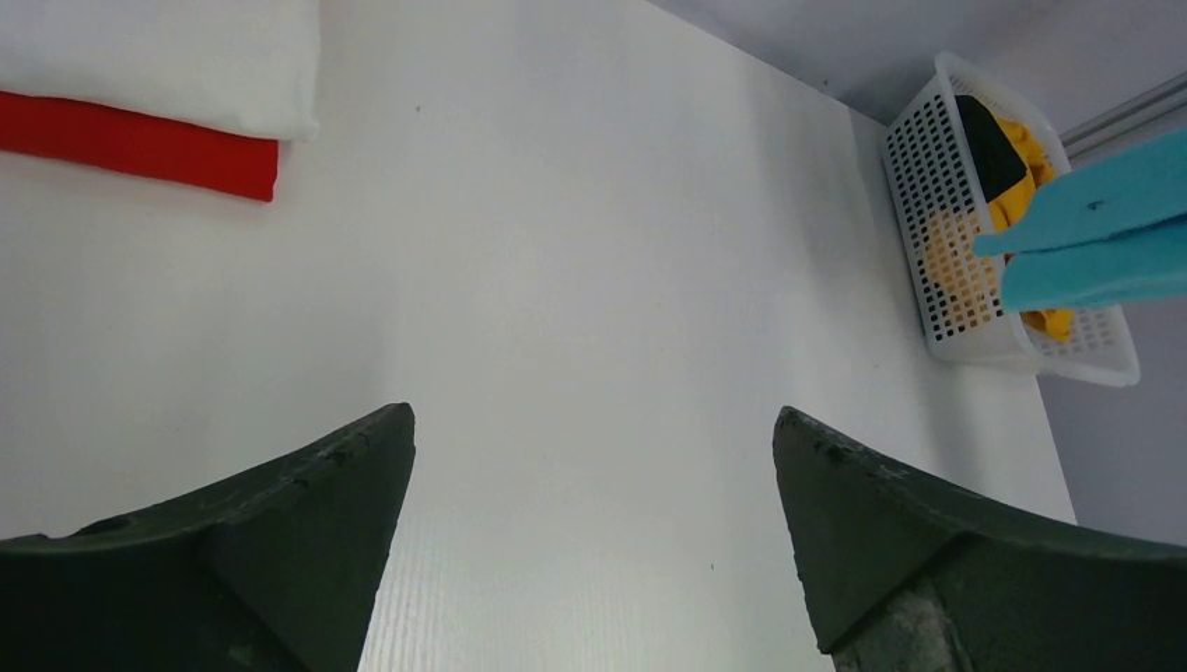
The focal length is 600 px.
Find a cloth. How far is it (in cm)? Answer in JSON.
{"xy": [88, 133], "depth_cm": 27.3}
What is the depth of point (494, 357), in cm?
36.6
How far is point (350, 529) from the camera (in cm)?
11.1
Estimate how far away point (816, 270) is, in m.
0.572
